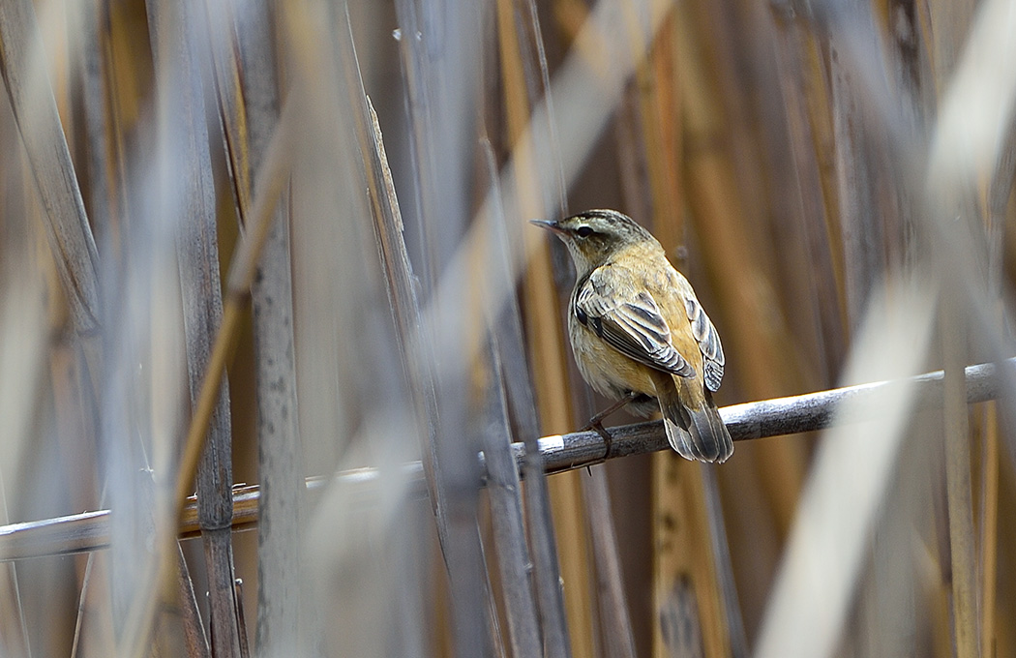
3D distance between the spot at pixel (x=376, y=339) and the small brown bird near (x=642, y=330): 16.5 cm.
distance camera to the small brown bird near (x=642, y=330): 46.8 cm.
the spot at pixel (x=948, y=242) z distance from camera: 32.6 cm.
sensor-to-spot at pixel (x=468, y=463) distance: 29.6 cm.
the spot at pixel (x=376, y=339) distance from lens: 32.2 cm.
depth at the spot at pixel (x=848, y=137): 39.6 cm.
